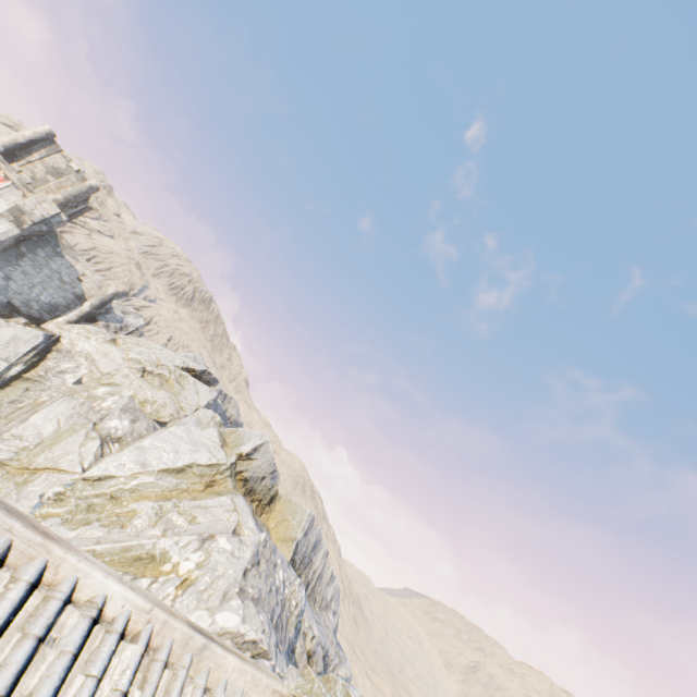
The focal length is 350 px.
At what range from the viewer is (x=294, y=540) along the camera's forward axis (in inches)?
918

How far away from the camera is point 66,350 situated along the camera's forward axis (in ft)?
88.2

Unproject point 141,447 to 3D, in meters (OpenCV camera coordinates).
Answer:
(-12.31, 5.85, 20.67)

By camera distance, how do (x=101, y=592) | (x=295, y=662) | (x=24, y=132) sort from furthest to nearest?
1. (x=24, y=132)
2. (x=295, y=662)
3. (x=101, y=592)

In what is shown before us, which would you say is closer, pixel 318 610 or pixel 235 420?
pixel 318 610

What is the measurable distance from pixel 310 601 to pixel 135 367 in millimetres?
22308

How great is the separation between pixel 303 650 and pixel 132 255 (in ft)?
253

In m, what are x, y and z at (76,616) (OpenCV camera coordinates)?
(-1.41, 1.39, 1.81)

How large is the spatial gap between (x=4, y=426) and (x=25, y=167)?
2201 cm

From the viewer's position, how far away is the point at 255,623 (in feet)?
39.8

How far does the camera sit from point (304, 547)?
24.3 m

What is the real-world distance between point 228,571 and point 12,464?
14243 millimetres

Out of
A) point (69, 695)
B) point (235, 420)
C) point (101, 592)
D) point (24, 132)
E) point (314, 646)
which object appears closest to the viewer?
point (69, 695)

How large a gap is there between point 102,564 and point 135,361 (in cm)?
3041

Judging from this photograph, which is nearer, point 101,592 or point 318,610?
point 101,592

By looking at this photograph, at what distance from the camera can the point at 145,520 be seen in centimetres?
1770

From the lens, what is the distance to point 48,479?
1773 centimetres

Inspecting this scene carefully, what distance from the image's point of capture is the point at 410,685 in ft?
235

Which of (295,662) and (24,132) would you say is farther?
(24,132)

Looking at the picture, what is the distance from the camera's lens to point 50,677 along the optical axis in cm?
161

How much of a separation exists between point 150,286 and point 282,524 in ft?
227

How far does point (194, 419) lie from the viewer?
24859 millimetres

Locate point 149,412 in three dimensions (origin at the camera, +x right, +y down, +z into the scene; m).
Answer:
(-14.76, 4.73, 25.88)
